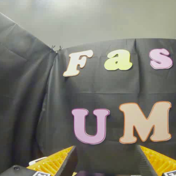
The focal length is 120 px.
<question>Give me the range from the camera to the plain white wall seen at x=109, y=14. I need it in millimeters. Number only.</question>
<answer>1574</answer>
<question>Looking at this photo, is the spot at pixel x=97, y=25 or the spot at pixel x=172, y=81 farther from where the picture was taken?</question>
<answer>spot at pixel x=97, y=25</answer>
<question>closer to camera: the spot at pixel x=69, y=90 or the spot at pixel x=102, y=167?</question>
<answer>spot at pixel x=102, y=167</answer>
<question>Calculate the distance from the plain white wall seen at x=109, y=14 to the spot at pixel x=102, y=167. I need it in millimeters. Number only.</question>
<answer>2284</answer>
<question>i need the depth for the spot at pixel x=50, y=126
I need it in millimeters. Number only.</question>
<answer>878</answer>
